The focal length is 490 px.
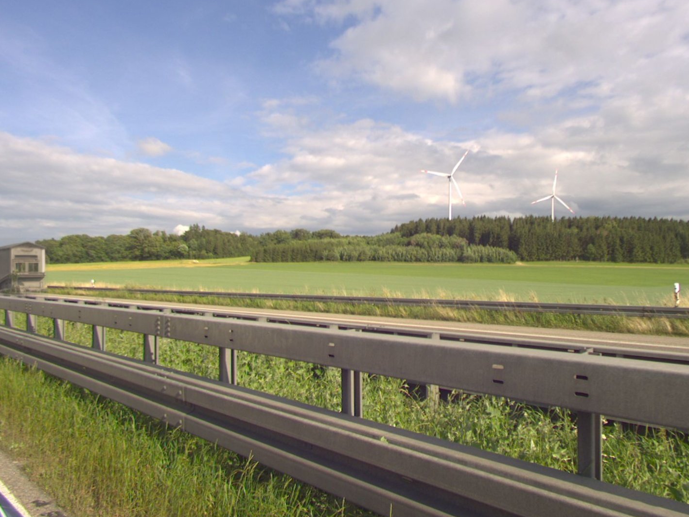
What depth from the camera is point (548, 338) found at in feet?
39.3

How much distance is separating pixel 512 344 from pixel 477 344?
0.82m

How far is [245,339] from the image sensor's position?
1328 centimetres

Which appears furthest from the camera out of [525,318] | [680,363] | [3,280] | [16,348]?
[3,280]

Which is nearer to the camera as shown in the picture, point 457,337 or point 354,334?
point 457,337

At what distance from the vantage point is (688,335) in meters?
12.1

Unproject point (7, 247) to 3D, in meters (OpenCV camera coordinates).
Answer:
(-27.42, -0.85, 41.98)

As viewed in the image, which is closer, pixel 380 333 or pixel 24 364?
pixel 24 364

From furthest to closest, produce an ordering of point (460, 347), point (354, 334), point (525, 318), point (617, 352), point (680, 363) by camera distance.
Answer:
point (525, 318) → point (354, 334) → point (460, 347) → point (617, 352) → point (680, 363)

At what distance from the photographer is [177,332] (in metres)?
15.3

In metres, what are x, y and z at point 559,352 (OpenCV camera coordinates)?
(4.54, 1.92, 9.85)

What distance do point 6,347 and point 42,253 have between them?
42.4 m

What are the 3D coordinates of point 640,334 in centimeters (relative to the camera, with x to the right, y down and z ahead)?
(822, 204, 1283)

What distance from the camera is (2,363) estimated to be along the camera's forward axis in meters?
7.04

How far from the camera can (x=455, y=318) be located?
1740 cm

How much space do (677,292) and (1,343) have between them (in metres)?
14.9

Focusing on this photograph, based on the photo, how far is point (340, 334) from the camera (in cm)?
1379

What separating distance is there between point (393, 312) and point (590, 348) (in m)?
10.1

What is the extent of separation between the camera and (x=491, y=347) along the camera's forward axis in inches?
426

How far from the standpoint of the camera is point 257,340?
13.2m

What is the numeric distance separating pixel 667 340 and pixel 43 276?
46.3 meters

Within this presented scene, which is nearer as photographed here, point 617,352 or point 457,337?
point 617,352

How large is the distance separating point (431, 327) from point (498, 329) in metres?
2.13
